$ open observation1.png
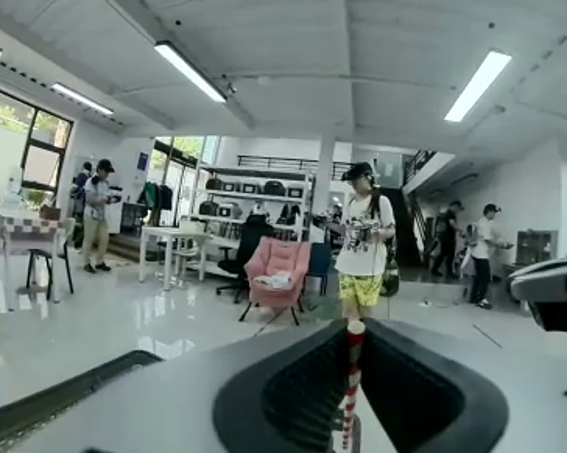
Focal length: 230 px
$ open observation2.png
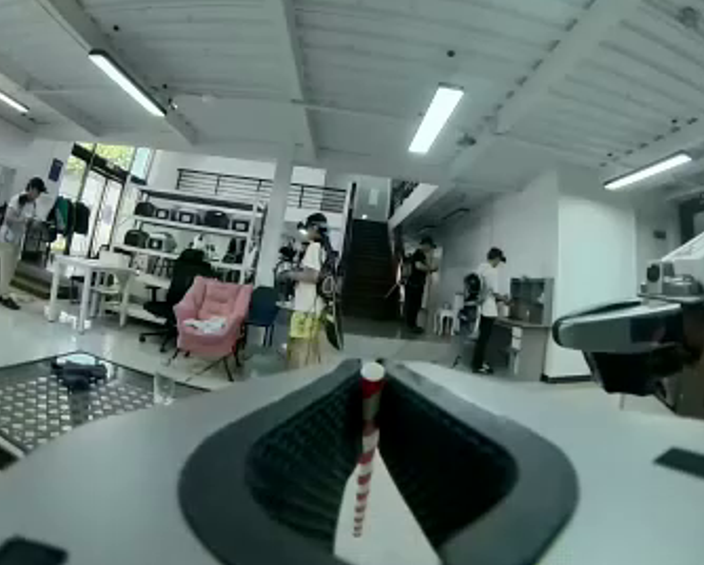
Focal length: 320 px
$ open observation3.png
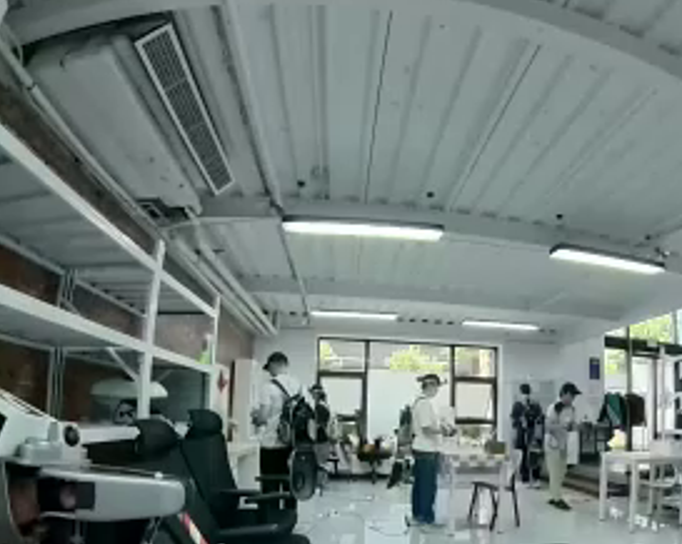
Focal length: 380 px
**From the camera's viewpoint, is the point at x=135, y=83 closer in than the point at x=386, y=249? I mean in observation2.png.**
Yes

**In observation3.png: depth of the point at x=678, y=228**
The depth is 8 feet.

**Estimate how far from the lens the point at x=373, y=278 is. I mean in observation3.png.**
Estimated at 16 feet.

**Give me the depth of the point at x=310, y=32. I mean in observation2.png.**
Somewhere near 7 feet.

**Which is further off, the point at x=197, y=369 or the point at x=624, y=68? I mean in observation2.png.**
The point at x=197, y=369 is farther.

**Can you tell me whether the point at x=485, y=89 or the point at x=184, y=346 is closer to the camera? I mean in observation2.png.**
It looks like the point at x=485, y=89 is nearer.

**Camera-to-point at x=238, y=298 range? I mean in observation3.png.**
About 16 feet.

